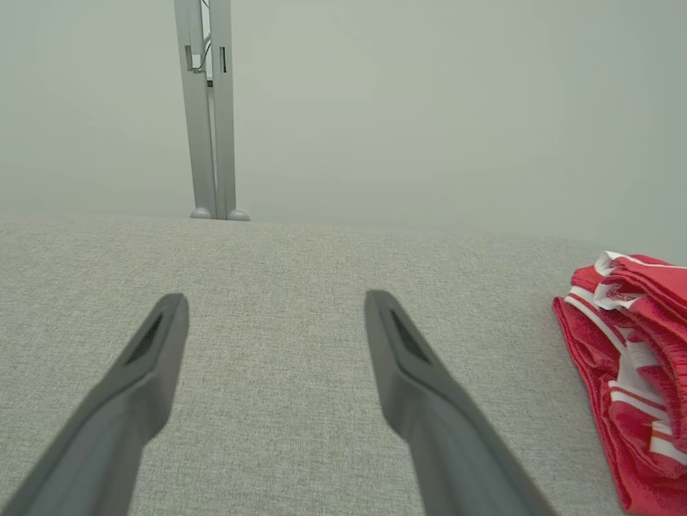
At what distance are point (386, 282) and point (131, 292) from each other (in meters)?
0.21

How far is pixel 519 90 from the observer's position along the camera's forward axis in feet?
2.27

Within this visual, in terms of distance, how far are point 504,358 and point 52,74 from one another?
2.445 ft

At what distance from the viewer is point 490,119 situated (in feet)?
2.34

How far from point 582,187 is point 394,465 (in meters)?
0.67

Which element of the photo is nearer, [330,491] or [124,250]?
[330,491]

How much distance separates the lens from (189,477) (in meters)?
0.21

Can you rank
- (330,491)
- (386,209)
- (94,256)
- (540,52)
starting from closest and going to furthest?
(330,491) < (94,256) < (540,52) < (386,209)

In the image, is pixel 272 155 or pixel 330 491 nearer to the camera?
pixel 330 491

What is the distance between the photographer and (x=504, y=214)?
0.80 meters

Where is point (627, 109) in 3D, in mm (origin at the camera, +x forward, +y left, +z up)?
(715, -403, 212)

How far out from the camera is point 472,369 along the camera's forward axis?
0.31 metres

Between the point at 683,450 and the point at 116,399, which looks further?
the point at 683,450

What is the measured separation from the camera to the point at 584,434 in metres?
0.28

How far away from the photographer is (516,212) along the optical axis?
0.80 m

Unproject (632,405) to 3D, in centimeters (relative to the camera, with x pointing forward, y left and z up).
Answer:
(27.7, -16.1, -8.3)

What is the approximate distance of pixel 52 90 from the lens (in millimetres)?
651

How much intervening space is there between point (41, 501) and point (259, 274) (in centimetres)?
32.3

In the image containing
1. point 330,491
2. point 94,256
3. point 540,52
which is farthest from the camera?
point 540,52

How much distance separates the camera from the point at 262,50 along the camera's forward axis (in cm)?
64.6

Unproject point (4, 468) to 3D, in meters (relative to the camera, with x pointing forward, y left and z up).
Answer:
(0.199, 0.176, -0.111)

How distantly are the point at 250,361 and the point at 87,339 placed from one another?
11.6 cm

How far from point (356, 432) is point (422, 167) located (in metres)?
0.56
